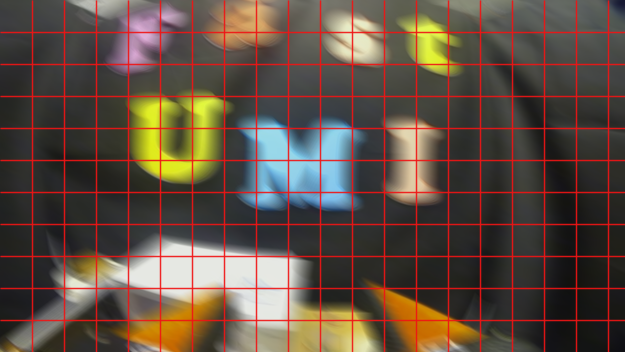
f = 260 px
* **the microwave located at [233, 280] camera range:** 0.474 m
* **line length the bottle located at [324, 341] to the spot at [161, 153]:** 0.778 m
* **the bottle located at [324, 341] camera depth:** 0.420 m
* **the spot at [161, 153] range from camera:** 0.748 m
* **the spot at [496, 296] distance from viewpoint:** 0.597 m
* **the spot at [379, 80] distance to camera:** 0.791 m
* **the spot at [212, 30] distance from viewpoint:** 0.737 m
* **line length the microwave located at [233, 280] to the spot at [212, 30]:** 0.907 m
